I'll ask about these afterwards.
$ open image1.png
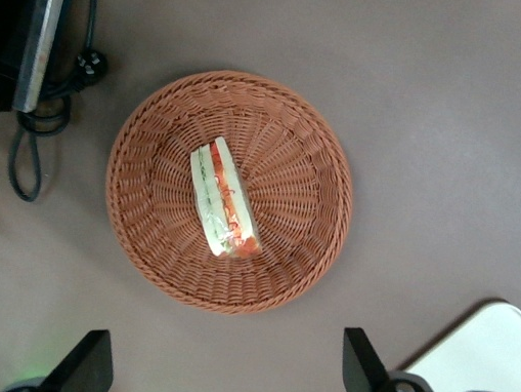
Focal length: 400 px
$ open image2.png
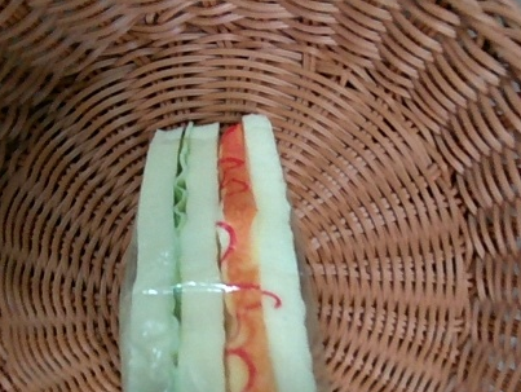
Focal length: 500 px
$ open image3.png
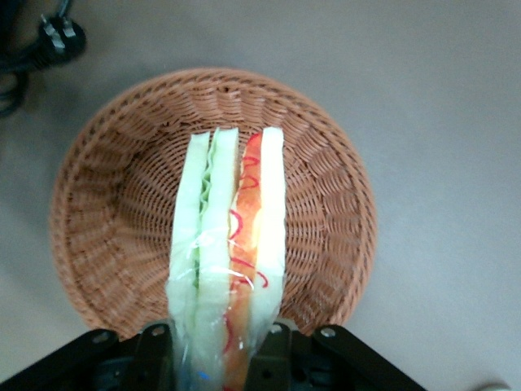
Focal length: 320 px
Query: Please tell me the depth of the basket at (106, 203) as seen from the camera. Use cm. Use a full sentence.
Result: In camera coordinates, the basket at (106, 203) has a depth of 31.2 cm.
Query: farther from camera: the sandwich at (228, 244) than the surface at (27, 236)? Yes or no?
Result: No.
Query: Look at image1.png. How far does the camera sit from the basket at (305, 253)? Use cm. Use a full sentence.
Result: The estimated depth of the basket at (305, 253) from the camera is 50.2 cm.
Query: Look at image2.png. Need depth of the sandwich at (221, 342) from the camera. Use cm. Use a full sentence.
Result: As far as I can tell, the sandwich at (221, 342) is 13.3 cm from the camera.
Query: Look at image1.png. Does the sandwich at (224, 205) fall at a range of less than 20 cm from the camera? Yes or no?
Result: No.
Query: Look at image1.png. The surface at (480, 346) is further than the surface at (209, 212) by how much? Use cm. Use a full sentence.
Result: The front-to-back separation from the surface at (209, 212) back to the surface at (480, 346) is 9.8 cm.
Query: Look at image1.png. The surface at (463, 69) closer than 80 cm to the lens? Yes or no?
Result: Yes.
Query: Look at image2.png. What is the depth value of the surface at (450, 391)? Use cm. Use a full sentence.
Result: The distance between the camera and the surface at (450, 391) comes out to 21.6 cm.
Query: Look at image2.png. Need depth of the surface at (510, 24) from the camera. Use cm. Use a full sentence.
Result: From where the picture was taken, the surface at (510, 24) is about 17.0 cm away.
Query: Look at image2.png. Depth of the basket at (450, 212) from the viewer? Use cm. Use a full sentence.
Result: The basket at (450, 212) has a depth from the camera of 21.5 cm.
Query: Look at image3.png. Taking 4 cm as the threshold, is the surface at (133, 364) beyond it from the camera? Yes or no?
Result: Yes.
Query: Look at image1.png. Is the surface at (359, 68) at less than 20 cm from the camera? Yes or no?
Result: No.
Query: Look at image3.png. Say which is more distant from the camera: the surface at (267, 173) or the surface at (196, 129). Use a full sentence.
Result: Ranking the surface at (267, 173) and the surface at (196, 129) by depth, the farther comes out as the surface at (196, 129).
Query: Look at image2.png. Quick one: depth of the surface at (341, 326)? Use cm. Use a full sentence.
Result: The distance from the camera to the surface at (341, 326) is 21.6 cm.
